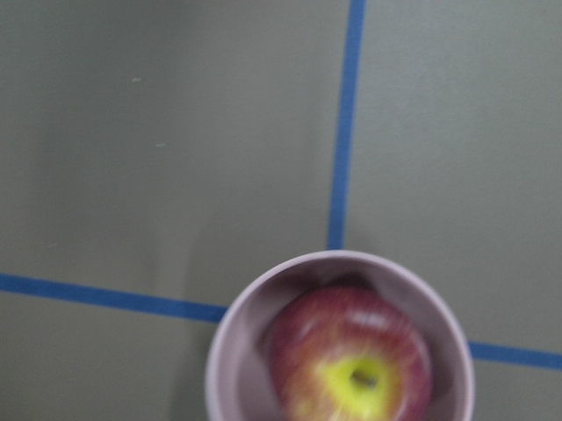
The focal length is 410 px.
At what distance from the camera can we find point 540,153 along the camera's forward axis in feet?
0.844

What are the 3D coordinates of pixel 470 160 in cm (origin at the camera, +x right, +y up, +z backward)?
(11.8, 3.2, -25.4)

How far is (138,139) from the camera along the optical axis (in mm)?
245

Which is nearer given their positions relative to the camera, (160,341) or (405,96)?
(160,341)

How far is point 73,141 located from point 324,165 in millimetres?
151

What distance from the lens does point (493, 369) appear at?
0.241 meters

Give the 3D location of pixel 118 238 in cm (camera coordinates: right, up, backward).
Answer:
(-9.4, -1.5, -23.8)

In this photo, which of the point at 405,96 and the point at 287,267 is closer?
the point at 287,267

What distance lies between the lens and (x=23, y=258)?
23.4cm

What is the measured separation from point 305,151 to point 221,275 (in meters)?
0.090

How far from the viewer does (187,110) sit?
24.8 centimetres

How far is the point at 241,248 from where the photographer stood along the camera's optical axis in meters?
0.240

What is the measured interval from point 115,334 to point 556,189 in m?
0.280

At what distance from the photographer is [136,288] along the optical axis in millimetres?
234

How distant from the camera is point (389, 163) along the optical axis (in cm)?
25.2

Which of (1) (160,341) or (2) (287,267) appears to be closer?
(2) (287,267)

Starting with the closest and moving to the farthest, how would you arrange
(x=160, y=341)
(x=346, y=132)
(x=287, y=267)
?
(x=287, y=267), (x=160, y=341), (x=346, y=132)

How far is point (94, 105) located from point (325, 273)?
0.170 meters

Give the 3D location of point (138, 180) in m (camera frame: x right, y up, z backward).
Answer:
(-0.085, 0.019, -0.242)

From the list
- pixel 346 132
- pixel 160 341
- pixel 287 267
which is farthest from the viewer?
pixel 346 132

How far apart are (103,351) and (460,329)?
207 millimetres

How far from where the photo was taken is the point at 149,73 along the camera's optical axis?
0.820 ft

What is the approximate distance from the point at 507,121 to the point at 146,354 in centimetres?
26.1
